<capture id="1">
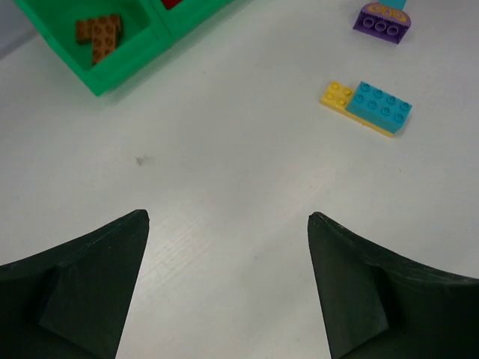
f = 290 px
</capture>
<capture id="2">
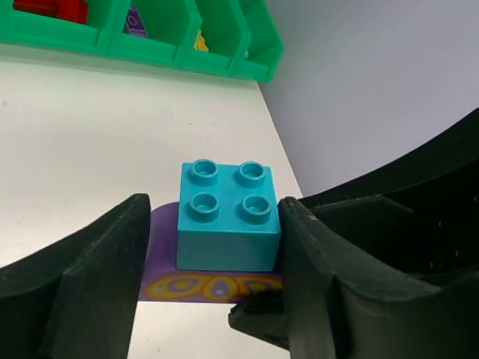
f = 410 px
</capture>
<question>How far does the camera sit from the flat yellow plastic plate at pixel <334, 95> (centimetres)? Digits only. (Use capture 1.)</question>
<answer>35.4</answer>
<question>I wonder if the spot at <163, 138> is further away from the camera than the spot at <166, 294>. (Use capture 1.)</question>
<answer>yep</answer>
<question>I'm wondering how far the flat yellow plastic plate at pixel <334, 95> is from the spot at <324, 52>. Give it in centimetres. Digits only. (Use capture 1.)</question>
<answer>7.2</answer>
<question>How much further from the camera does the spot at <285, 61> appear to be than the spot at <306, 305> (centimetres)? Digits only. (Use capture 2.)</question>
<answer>69.2</answer>
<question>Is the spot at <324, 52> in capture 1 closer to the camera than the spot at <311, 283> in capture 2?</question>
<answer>nope</answer>
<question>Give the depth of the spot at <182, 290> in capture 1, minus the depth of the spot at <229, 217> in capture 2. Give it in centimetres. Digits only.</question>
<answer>18.7</answer>
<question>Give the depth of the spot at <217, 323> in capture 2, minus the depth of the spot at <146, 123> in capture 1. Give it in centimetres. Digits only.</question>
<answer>10.2</answer>
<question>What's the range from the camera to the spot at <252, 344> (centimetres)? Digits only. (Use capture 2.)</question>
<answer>50.0</answer>
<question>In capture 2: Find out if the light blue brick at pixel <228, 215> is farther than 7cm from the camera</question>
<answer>yep</answer>
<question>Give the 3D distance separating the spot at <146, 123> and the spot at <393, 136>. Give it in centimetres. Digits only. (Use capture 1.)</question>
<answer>30.2</answer>
